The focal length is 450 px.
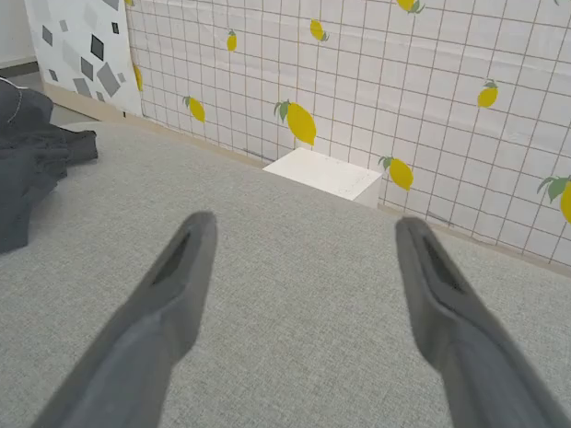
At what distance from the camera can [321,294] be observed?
0.338 metres

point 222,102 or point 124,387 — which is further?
point 222,102

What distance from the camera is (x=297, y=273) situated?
1.174 ft

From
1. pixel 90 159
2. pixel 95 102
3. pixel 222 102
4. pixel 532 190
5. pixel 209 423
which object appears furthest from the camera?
pixel 95 102

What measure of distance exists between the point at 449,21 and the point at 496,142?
234 millimetres

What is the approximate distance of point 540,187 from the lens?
0.814m

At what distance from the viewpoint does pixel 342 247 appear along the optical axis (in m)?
0.392

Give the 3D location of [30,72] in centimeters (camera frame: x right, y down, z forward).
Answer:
(-113.6, -63.3, 197.1)

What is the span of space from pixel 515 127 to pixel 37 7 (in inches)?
58.70

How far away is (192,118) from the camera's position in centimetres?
127.8

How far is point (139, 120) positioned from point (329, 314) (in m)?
1.237

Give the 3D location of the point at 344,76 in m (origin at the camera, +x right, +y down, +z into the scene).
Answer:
(0.125, -0.292, 0.946)

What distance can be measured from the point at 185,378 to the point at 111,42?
51.02 inches

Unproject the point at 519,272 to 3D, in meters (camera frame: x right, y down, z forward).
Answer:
(0.193, 0.048, 0.377)

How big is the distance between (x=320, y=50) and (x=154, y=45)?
21.00 inches

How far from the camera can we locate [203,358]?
0.286 m

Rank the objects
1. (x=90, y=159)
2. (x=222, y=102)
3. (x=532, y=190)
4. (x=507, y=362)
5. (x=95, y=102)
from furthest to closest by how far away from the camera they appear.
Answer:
(x=95, y=102)
(x=222, y=102)
(x=532, y=190)
(x=90, y=159)
(x=507, y=362)

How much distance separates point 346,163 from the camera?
40.85 inches

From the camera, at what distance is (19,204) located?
366 millimetres

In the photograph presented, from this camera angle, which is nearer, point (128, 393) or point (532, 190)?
point (128, 393)

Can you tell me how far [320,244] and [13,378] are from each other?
0.782 feet

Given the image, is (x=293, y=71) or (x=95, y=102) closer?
(x=293, y=71)

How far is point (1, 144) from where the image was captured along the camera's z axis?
418 millimetres
